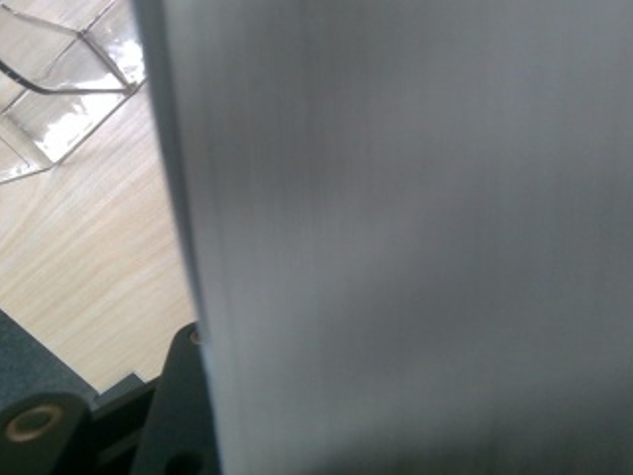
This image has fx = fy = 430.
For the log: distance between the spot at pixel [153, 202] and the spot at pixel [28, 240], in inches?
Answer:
3.9 in
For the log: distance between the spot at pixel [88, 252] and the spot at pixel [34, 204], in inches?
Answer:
1.9 in
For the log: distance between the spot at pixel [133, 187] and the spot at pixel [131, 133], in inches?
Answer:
1.5 in
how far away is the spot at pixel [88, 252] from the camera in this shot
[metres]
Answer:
0.322 m
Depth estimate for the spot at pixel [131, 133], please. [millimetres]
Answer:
297 mm
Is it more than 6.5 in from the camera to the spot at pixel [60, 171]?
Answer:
yes
